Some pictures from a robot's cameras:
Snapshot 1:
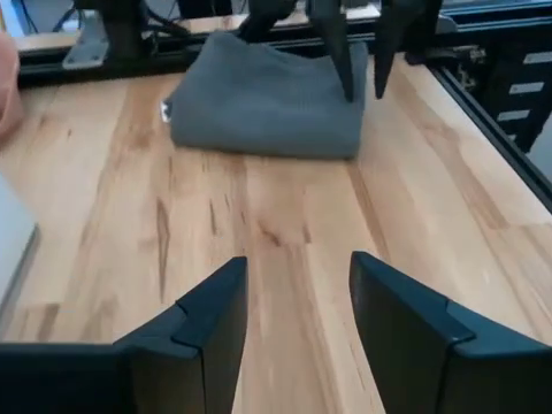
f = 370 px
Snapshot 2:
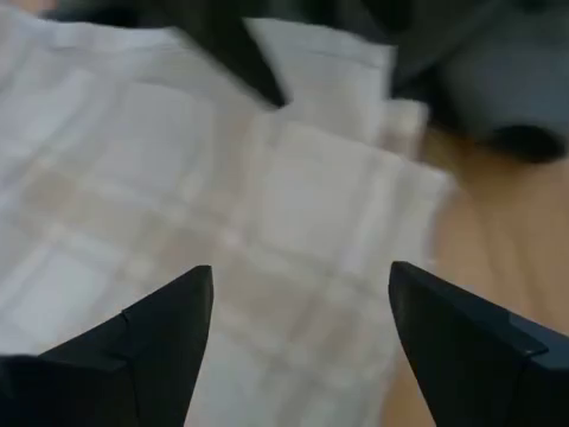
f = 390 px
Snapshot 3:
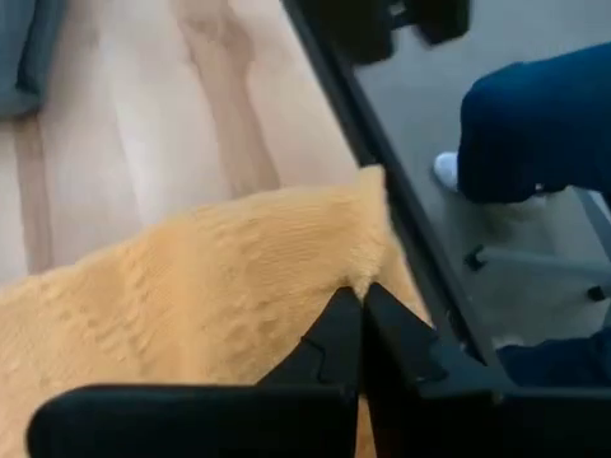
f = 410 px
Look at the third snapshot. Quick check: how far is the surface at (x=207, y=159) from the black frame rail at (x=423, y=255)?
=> approx. 111 millimeters
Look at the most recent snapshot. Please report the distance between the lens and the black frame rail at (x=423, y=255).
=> approx. 187 millimeters
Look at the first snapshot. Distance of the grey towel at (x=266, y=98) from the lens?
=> approx. 360 millimeters
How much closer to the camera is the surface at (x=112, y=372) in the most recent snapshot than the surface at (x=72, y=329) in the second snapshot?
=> 23 millimeters
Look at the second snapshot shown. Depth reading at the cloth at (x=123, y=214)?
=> approx. 201 millimeters
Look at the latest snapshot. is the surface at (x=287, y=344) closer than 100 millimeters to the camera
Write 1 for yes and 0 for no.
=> 0
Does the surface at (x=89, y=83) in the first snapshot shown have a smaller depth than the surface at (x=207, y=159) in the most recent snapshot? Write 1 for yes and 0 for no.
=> 0
